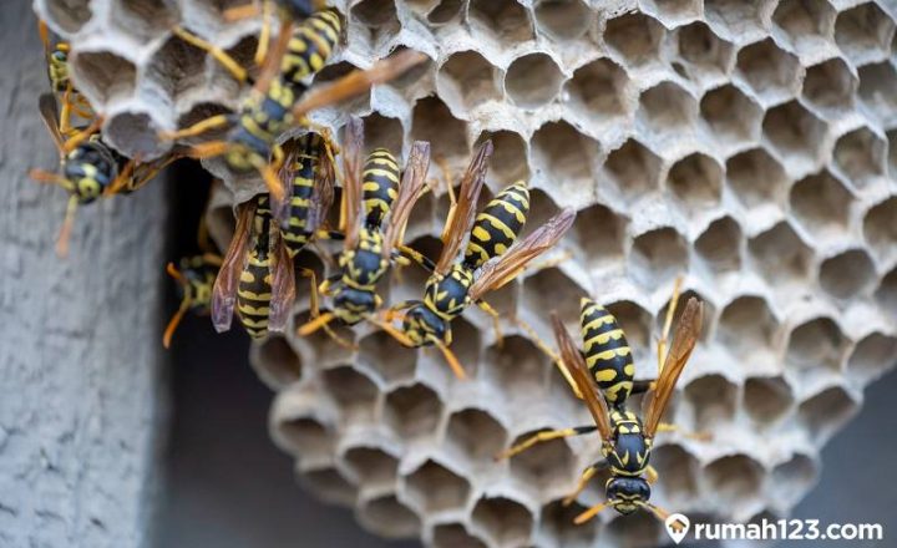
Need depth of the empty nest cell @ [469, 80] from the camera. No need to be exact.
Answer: 5 inches, roughly.
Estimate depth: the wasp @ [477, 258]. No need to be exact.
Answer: That's 5 inches.
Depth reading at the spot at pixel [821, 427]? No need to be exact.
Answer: Depth: 5 inches.
